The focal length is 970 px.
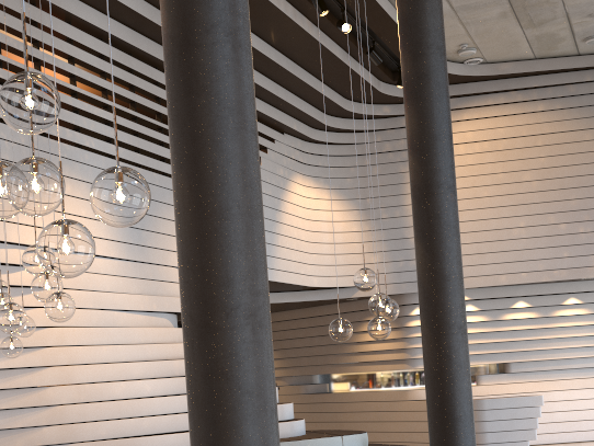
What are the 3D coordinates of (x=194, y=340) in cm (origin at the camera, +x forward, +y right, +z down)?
(389, -42, 47)

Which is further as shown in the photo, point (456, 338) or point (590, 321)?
point (590, 321)

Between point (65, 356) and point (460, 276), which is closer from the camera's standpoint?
point (460, 276)

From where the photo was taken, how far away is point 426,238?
811 cm

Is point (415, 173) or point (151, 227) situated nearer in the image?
point (415, 173)

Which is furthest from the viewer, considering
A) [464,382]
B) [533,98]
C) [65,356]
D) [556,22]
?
[533,98]

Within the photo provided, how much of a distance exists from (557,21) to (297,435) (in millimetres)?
7413

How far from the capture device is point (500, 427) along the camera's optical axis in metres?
15.5

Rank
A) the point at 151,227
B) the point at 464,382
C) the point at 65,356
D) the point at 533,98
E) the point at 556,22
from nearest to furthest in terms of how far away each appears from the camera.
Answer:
the point at 464,382, the point at 65,356, the point at 151,227, the point at 556,22, the point at 533,98

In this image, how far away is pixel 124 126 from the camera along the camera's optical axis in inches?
411

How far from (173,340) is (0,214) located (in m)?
7.77

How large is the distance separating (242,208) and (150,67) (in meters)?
7.64

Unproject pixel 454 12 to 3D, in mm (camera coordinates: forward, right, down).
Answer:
(13418, 2040, -2729)

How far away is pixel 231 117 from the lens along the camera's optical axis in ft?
13.1

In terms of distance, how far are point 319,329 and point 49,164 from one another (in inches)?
606

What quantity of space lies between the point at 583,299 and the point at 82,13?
33.4 feet

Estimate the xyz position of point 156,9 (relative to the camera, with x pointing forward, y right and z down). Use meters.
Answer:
(10.62, -1.52, -2.27)

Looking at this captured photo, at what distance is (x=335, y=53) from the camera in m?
13.4

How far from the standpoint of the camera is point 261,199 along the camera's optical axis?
4.07 meters

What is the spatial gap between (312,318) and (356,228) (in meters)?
2.57

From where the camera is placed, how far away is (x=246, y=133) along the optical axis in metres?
4.03

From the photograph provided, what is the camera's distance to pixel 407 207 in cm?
1617

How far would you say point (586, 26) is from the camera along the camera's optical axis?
1455 cm
